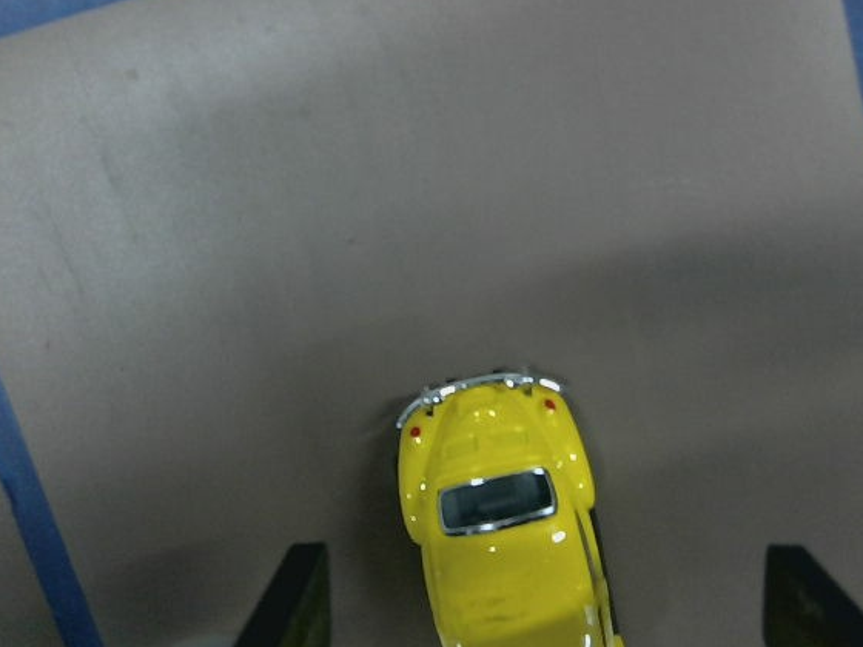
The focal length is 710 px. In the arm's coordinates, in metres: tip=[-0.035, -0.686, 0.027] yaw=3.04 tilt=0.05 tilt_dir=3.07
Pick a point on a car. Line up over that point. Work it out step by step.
Car: at (496, 481)
Going straight down, the gripper lands at: (540, 562)
Gap right in the image ≈ -0.010 m
Gap up in the image ≈ 0.018 m
Image right, in the arm's axes = (cos(yaw), sin(yaw)) = (cos(3.04), sin(3.04)) = (-0.995, 0.101)
Image up, in the arm's axes = (-sin(yaw), cos(yaw)) = (-0.101, -0.995)
Move = gap right × image right + gap up × image up = -0.010 × (-0.995, 0.101) + 0.018 × (-0.101, -0.995) = (0.008, -0.019) m
New position = tip + move = (-0.035, -0.686) + (0.008, -0.019) = (-0.027, -0.705) m
Distance to move = √(0.008² + (-0.019)²) = 0.021 m
Lined up to begin with (within 0.02 m)? 0.021 ≥ 0.02, so no
